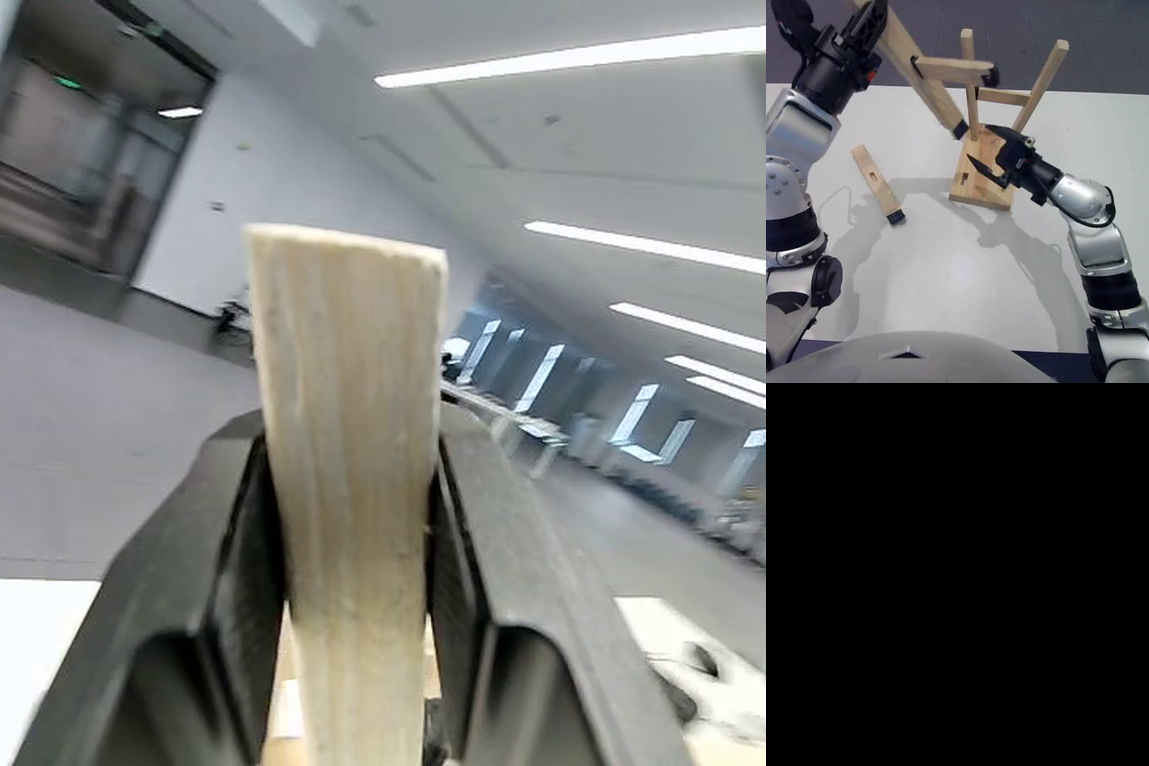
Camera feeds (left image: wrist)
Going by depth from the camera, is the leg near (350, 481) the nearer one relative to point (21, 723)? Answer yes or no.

yes

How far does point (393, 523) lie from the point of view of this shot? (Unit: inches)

2.9 in

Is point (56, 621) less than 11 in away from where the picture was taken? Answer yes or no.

no

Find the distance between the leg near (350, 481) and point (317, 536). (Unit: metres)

0.011 m

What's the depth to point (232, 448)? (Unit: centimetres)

7.5 cm

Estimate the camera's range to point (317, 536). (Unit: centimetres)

7.4 cm

